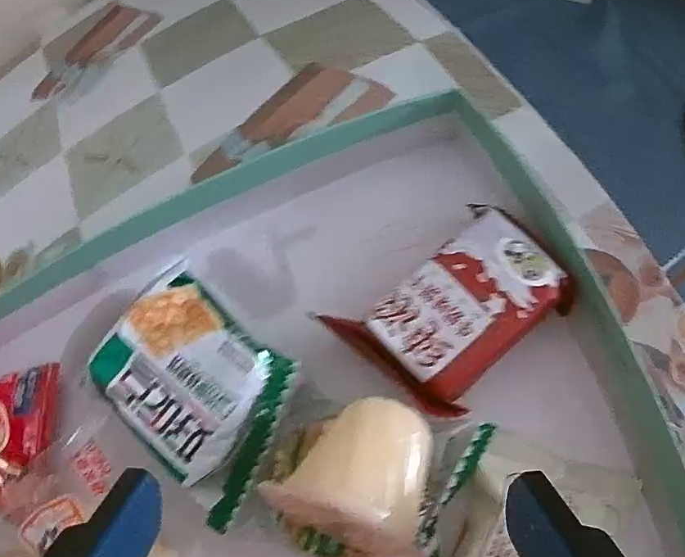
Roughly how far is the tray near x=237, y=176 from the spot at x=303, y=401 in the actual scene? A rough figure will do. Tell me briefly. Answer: Roughly 9 centimeters.
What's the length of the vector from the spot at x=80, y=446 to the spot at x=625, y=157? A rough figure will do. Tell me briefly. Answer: Roughly 27 centimeters.
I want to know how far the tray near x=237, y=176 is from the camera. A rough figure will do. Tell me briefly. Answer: Somewhere near 20 centimeters.
